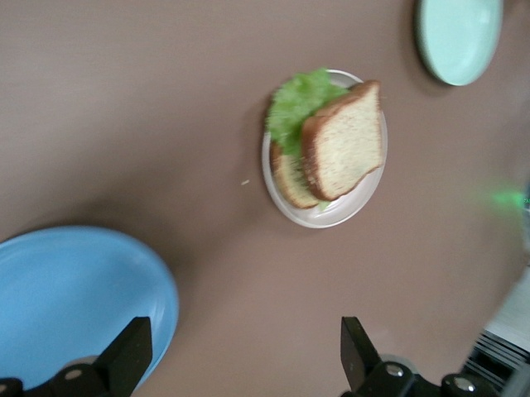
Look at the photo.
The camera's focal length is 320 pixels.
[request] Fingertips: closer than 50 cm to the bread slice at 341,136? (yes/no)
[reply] yes
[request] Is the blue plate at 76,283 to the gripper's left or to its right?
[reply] left
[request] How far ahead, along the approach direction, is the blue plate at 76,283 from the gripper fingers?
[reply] 14.0 cm
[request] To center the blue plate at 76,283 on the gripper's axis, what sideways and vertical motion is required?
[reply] left 17.4 cm; down 2.9 cm
